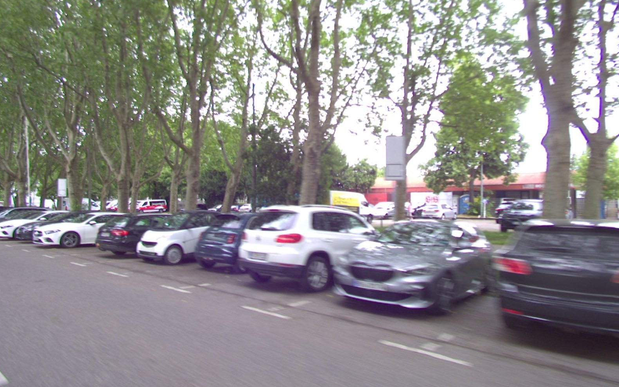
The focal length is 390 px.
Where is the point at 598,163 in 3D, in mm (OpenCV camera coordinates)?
(21979, -2234, 30231)

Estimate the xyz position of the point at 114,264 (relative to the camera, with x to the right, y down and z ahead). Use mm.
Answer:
(-5543, 1965, 10954)

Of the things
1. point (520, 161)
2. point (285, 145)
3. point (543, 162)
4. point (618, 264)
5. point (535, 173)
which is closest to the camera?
point (618, 264)

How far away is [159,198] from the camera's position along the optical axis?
245ft

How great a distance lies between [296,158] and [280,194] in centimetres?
229

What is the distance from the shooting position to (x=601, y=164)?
30396 mm

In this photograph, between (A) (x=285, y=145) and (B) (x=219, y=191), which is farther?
(B) (x=219, y=191)

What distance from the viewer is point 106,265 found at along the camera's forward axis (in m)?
10.6

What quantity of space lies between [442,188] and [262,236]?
34175mm

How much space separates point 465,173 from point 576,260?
3185 cm

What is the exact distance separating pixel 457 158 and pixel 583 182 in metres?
9.43

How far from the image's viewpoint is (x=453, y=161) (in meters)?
34.9

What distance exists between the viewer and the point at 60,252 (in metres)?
13.8

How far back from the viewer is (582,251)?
4249 mm

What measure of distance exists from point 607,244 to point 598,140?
33892mm

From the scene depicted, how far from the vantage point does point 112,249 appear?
11750 mm

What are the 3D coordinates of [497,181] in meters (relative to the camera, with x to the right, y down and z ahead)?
(19.72, -1.20, 41.40)

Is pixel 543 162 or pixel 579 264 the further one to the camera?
pixel 543 162

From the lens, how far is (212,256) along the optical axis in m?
9.50

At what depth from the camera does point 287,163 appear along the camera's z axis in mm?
23273

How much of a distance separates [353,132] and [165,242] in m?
21.7

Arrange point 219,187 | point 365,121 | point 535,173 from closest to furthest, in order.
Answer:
point 365,121 → point 535,173 → point 219,187

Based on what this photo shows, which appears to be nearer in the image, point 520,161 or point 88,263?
point 88,263
